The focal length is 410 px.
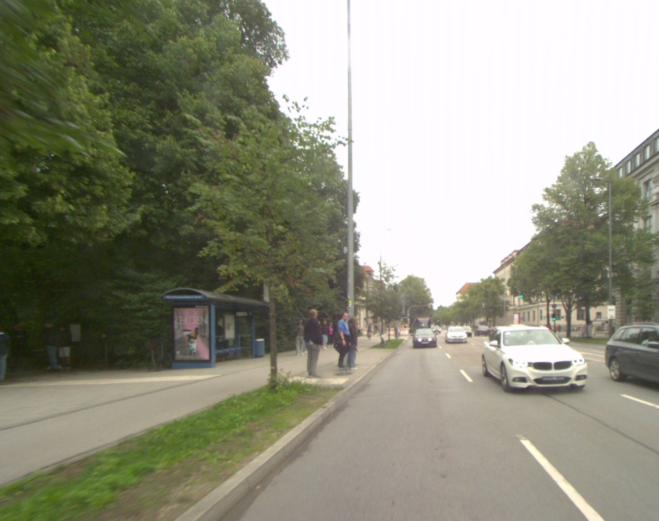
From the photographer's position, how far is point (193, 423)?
647 centimetres

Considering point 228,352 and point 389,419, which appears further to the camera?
point 228,352

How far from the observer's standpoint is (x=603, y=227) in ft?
112

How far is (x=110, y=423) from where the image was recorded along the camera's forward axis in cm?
668

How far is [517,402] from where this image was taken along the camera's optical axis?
6.91 m

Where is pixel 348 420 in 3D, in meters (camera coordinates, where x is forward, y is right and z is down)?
(7.11, 0.36, 2.88)

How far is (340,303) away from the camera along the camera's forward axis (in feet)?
114

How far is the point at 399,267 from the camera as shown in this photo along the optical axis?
97.4 feet

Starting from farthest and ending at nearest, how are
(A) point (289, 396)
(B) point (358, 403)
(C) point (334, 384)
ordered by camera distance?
(C) point (334, 384) > (B) point (358, 403) > (A) point (289, 396)

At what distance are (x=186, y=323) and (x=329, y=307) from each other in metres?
18.5

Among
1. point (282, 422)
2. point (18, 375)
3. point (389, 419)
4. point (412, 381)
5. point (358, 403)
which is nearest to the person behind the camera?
point (282, 422)

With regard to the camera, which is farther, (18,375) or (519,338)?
(18,375)

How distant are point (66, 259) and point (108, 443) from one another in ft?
51.7

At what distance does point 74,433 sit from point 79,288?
536 inches

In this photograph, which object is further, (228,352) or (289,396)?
(228,352)

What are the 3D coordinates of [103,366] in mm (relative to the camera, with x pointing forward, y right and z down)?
(18349, -8807, 4427)

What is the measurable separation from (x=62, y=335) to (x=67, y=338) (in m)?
0.21

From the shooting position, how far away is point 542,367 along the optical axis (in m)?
8.34

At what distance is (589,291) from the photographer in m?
34.6

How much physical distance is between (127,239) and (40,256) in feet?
19.4

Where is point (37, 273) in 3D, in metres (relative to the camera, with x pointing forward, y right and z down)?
(20.76, -11.99, 0.85)

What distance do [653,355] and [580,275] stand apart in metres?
31.4

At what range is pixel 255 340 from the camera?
22.3 meters
